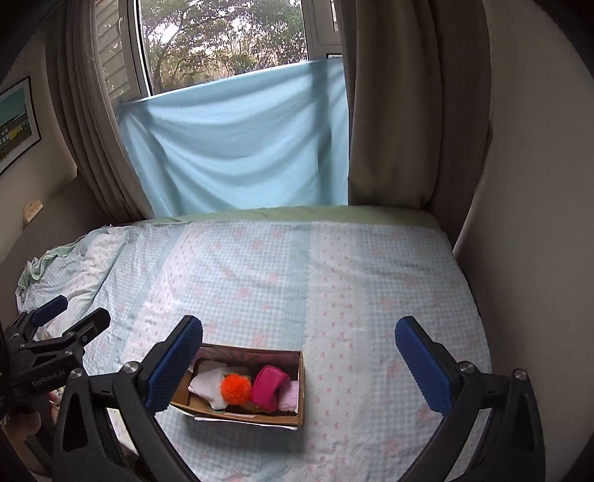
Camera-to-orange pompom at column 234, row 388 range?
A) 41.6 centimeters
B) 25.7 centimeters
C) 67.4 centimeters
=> A) 41.6 centimeters
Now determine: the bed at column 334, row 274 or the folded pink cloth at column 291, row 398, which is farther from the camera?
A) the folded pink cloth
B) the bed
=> B) the bed
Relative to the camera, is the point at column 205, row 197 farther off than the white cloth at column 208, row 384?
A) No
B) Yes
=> B) Yes
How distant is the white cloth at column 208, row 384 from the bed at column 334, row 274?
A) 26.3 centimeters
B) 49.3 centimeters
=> B) 49.3 centimeters
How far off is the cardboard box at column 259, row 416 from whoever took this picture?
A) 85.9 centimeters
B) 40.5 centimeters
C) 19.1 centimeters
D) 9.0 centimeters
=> B) 40.5 centimeters
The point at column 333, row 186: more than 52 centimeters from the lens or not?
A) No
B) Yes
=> B) Yes
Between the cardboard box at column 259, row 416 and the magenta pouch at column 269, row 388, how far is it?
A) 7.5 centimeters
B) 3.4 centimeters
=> A) 7.5 centimeters
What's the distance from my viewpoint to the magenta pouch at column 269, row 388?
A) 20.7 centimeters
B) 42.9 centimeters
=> B) 42.9 centimeters
